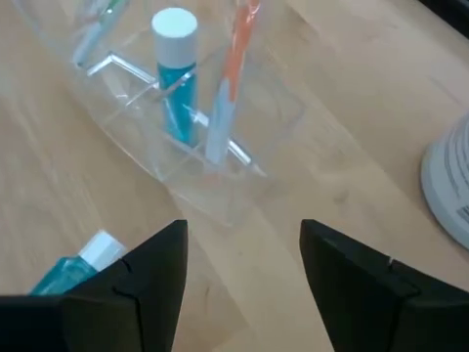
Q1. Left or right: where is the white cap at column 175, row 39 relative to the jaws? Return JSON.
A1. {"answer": "left"}

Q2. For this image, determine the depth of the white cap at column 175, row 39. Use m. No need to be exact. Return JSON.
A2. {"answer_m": 0.15}

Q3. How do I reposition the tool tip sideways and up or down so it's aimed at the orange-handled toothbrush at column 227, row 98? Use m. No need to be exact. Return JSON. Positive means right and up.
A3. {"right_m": 0.00, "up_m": 0.04}

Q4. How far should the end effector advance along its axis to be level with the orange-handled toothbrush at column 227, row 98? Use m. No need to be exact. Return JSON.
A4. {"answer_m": 0.08}

